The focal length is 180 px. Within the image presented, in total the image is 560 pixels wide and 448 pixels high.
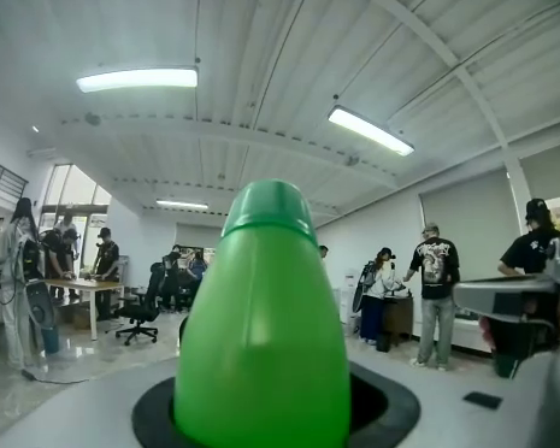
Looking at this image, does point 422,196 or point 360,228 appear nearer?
point 422,196

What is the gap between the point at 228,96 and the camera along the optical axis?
1.859 meters

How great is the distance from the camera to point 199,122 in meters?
2.149

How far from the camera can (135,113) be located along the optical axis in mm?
1846

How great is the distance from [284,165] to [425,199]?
8.647ft

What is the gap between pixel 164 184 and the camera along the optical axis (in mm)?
3744

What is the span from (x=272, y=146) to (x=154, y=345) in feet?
10.513

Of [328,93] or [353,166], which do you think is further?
[353,166]

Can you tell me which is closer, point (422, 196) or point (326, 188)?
point (422, 196)

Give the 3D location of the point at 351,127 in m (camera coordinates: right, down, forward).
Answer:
(0.739, -1.040, 1.800)

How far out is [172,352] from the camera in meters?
1.757

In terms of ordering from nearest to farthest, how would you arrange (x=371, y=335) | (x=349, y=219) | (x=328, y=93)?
(x=328, y=93), (x=371, y=335), (x=349, y=219)

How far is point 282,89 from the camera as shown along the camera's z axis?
5.821 feet

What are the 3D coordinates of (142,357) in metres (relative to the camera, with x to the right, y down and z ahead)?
(-1.645, 1.508, 1.460)

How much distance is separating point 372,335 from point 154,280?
11.767 feet

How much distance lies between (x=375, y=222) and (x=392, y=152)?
1801 mm

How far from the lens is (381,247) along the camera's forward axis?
3.651m

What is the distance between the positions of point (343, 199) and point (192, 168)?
3.438m

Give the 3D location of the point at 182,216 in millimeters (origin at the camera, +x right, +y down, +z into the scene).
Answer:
(-2757, -289, 4828)

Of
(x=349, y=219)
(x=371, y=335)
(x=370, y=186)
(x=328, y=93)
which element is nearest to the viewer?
(x=328, y=93)

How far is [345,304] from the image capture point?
4054mm

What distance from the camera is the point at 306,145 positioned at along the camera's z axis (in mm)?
2577

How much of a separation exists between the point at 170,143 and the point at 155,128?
1.825 ft
